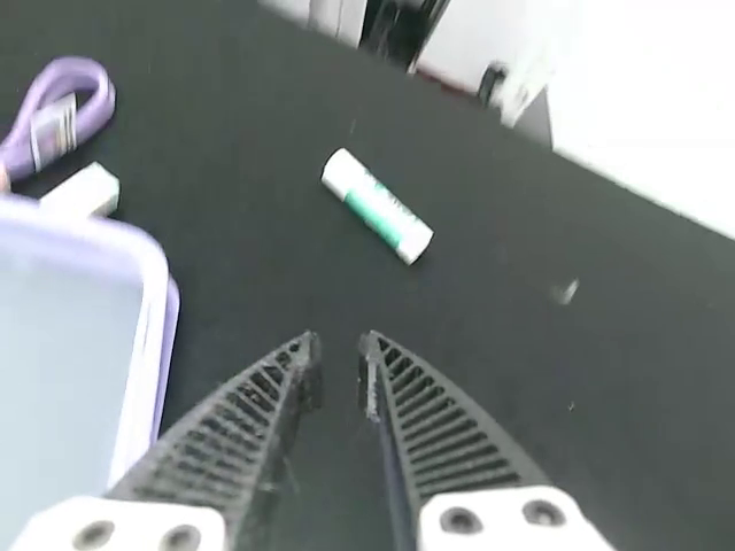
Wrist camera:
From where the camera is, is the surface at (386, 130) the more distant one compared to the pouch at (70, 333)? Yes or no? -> yes
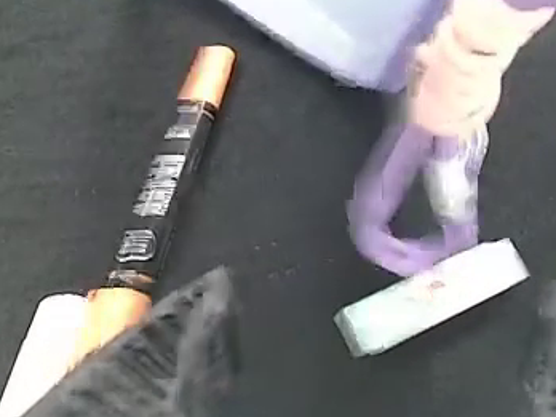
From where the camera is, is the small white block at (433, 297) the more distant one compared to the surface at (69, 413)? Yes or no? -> yes
